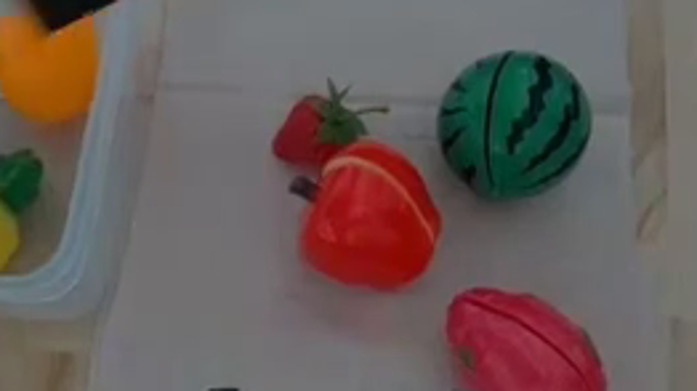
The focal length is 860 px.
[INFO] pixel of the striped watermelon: (514, 121)
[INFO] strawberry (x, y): (320, 129)
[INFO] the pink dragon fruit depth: 13 inches
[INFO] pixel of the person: not in the image
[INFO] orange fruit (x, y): (43, 65)
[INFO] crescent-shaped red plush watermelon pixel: not in this picture
